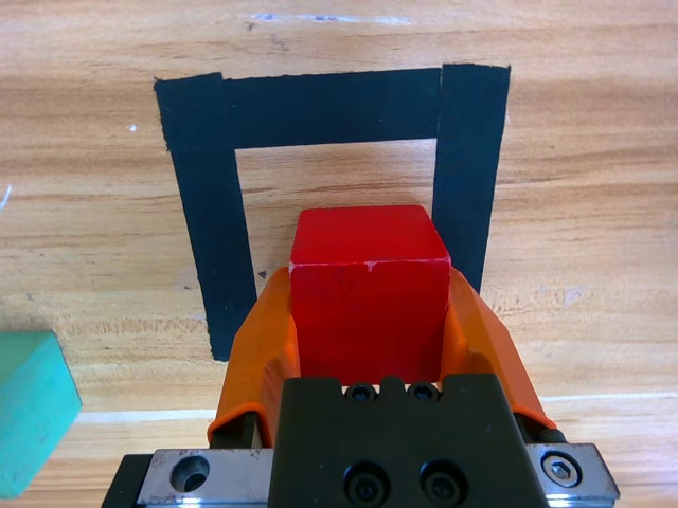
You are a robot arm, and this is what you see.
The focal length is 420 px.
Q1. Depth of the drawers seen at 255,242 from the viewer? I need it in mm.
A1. I can't spot any drawers.

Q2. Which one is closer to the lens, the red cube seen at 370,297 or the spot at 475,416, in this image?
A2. The spot at 475,416 is nearer the lens.

